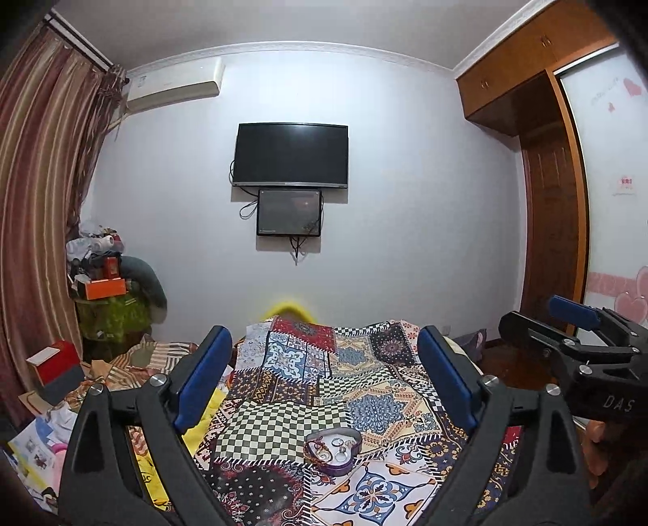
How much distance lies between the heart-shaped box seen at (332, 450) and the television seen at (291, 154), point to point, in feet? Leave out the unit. 5.0
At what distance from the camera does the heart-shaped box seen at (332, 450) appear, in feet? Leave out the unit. 1.1
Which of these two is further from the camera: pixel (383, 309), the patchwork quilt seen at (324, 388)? pixel (383, 309)
